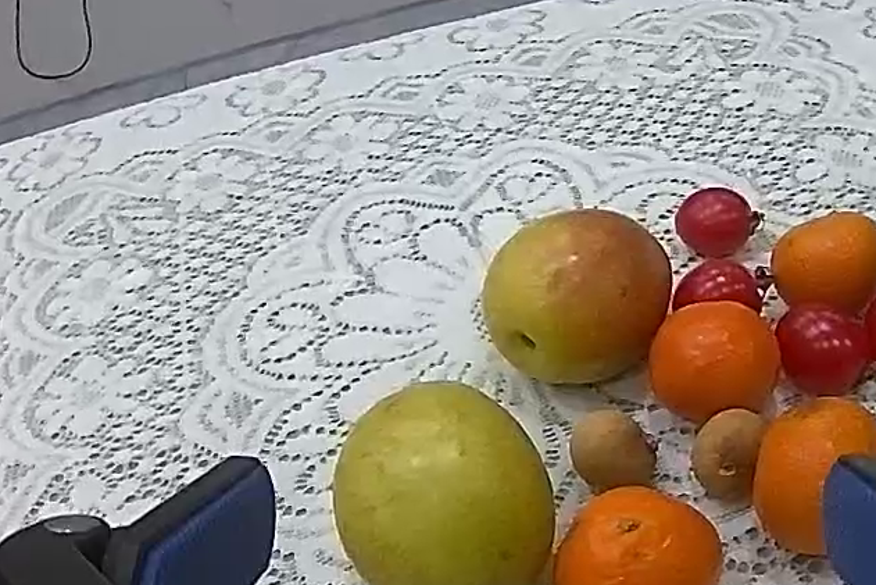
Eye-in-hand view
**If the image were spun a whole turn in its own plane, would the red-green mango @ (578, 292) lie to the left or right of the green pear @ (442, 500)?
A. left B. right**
B

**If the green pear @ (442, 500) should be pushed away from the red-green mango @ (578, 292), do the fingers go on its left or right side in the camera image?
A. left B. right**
B

